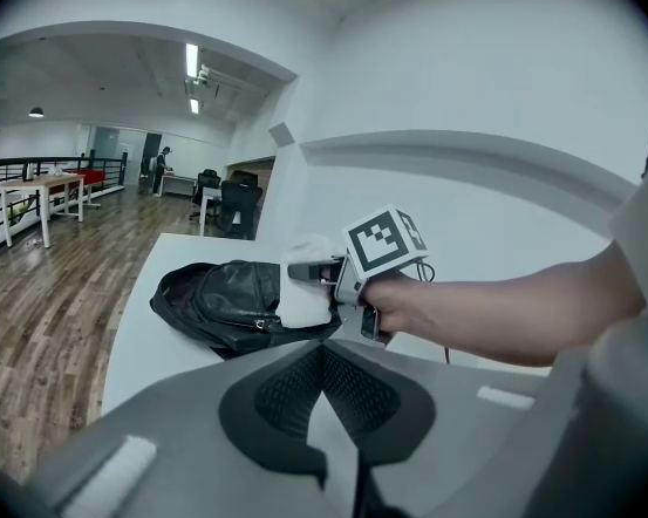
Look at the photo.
Prompt: Determine the distance from the point at [172, 321] to the backpack seen at [226, 300]. (Unit: cm) Digits only. It may not be in the frame, in which case answer unknown.
Response: 9.7

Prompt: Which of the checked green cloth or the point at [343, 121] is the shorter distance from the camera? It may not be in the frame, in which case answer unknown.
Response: unknown

